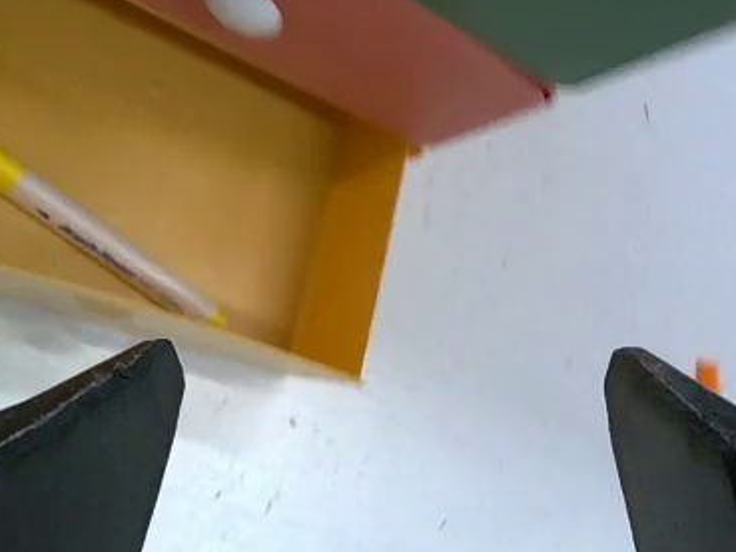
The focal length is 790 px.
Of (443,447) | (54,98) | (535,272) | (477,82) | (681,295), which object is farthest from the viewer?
(681,295)

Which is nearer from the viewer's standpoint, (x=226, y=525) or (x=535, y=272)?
(x=226, y=525)

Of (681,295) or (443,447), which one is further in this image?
(681,295)

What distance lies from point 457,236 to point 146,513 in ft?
0.934

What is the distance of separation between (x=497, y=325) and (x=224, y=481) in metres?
0.163

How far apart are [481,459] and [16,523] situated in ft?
1.056

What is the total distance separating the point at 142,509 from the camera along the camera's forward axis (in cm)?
13.5

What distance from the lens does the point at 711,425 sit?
9.7 centimetres

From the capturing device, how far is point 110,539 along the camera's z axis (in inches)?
4.78

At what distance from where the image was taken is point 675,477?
10.7 centimetres

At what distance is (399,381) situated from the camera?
1.228ft

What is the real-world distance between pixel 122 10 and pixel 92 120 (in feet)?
0.157

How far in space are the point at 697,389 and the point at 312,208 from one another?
25.7 centimetres

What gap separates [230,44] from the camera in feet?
0.855

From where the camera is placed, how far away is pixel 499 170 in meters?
0.422

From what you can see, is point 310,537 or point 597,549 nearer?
point 310,537

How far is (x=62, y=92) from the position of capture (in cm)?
30.5

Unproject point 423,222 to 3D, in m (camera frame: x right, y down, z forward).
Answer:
(0.029, -0.027, 0.392)

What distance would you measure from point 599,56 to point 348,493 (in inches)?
8.83

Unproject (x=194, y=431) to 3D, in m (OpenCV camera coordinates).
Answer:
(-0.070, 0.063, 0.322)

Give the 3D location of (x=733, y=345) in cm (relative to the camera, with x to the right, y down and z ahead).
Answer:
(24.7, 4.7, 51.3)

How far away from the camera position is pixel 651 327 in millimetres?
472

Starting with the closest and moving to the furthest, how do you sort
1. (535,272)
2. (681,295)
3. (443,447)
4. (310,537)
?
1. (310,537)
2. (443,447)
3. (535,272)
4. (681,295)
